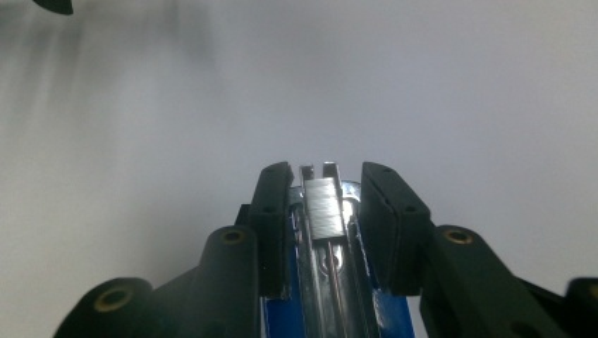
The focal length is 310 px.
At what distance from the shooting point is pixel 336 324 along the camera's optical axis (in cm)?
8.2

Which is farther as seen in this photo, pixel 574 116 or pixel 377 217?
pixel 574 116

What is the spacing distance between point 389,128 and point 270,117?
0.232ft

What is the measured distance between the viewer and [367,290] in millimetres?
86

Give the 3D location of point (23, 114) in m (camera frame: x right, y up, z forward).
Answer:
(-0.181, 0.036, 0.201)

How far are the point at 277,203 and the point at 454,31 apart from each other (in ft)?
0.69

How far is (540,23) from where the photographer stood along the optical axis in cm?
21.5

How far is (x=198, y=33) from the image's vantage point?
23.5 cm

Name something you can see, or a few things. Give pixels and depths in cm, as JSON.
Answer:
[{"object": "metal staple channel", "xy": [323, 204], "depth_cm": 9.4}]

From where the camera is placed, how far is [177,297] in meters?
0.06

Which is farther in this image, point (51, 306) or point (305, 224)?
point (51, 306)

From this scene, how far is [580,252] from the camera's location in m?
0.13

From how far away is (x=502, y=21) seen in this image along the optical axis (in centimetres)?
21.9

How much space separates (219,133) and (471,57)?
171mm

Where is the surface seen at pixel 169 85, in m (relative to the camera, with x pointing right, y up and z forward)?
(-0.087, 0.056, 0.207)

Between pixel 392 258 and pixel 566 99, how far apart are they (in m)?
0.18

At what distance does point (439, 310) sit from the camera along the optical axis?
2.48 inches

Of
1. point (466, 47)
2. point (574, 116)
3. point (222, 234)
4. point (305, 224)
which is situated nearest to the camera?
point (222, 234)
